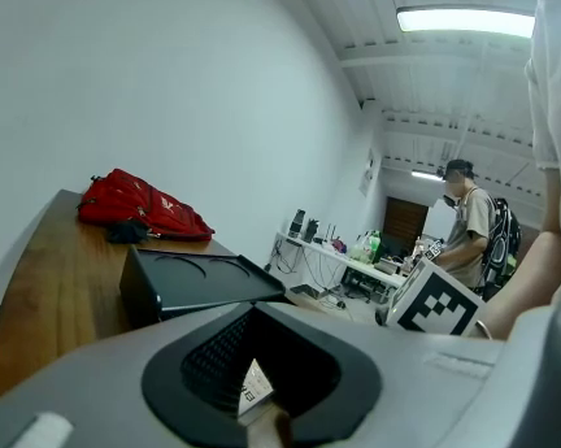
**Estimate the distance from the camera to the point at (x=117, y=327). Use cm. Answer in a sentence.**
The camera is 17.9 cm from the point at (x=117, y=327).

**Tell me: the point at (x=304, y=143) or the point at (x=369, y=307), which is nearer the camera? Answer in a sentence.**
The nearer one is the point at (x=304, y=143).

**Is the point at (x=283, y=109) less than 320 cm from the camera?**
Yes

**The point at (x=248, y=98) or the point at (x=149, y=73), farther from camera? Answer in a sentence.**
The more distant is the point at (x=248, y=98).

